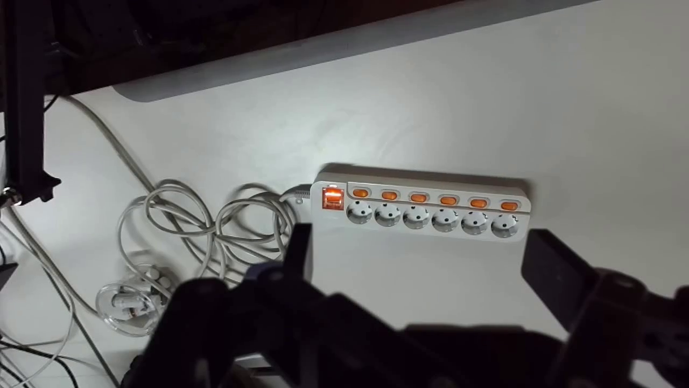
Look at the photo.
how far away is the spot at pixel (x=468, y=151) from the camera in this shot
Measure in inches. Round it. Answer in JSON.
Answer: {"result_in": 22}
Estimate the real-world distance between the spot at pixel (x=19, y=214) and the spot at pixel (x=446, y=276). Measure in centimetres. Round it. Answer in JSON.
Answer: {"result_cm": 77}
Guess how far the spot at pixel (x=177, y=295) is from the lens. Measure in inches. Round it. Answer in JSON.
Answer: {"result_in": 4}
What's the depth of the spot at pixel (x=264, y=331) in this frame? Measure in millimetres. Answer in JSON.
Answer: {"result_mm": 116}
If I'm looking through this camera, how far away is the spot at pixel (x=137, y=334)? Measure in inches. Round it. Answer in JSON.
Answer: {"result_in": 29}
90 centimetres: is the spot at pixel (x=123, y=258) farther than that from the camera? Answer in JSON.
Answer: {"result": false}
